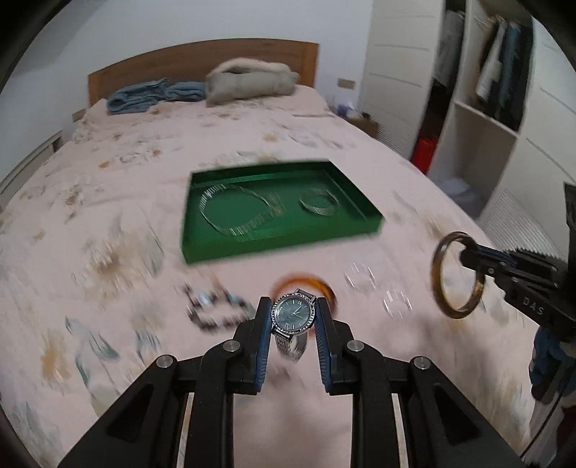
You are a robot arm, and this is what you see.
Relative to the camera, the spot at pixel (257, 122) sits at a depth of 77.9 cm.
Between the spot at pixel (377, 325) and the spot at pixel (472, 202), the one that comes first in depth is the spot at pixel (377, 325).
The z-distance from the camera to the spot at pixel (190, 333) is 20.7 cm.
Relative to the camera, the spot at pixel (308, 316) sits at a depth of 11.0 cm.
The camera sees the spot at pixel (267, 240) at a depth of 28.5 cm.
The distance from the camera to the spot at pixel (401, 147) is 136.6 cm.
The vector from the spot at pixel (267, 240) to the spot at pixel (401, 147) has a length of 153.4 cm.
